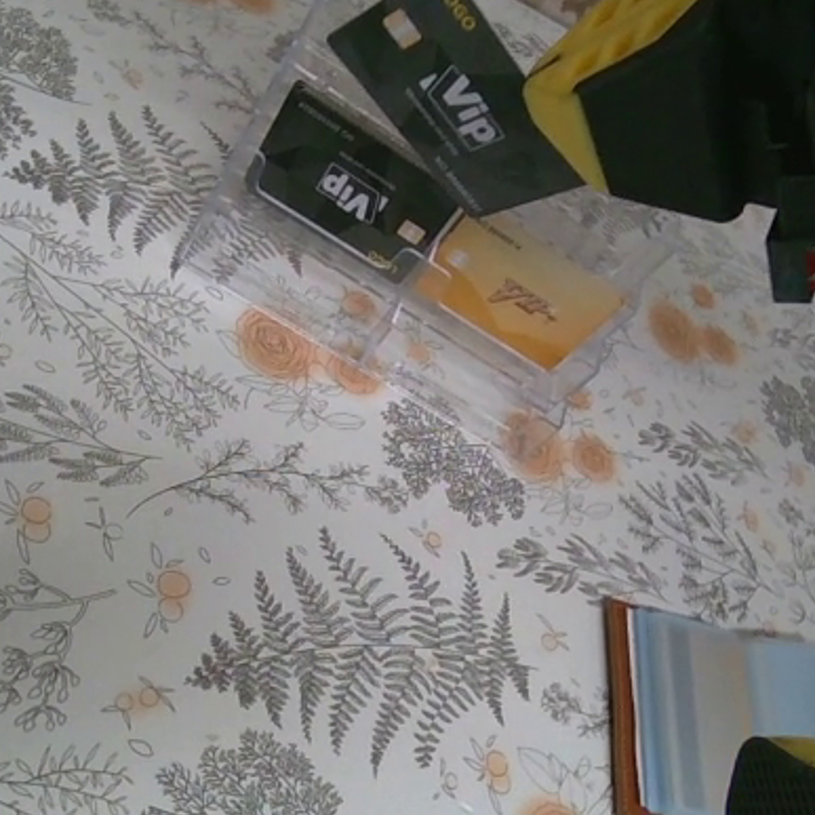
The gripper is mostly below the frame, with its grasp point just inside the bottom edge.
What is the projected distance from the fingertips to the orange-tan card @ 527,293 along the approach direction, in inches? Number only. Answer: 12.7
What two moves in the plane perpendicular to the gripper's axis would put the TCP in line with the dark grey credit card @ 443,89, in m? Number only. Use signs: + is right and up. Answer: (0.040, 0.070)
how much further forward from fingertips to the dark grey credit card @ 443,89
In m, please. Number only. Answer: 0.226
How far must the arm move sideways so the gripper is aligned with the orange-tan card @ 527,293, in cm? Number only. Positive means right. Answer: 10.0
